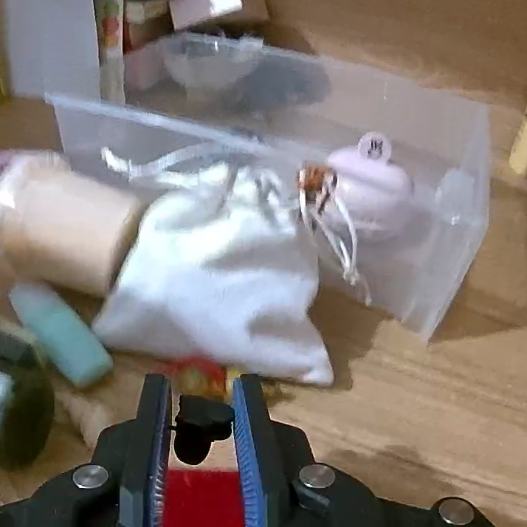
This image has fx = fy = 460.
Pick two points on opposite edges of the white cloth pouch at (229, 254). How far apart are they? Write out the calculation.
Real size ≈ 8.5 cm
Opposite edges: (211, 359), (246, 165)
Size in pixels = √((246 − 211)² + (359 − 165)²) = 197 px
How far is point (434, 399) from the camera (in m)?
0.19
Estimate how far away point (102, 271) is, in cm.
20.3
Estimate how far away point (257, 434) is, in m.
0.09
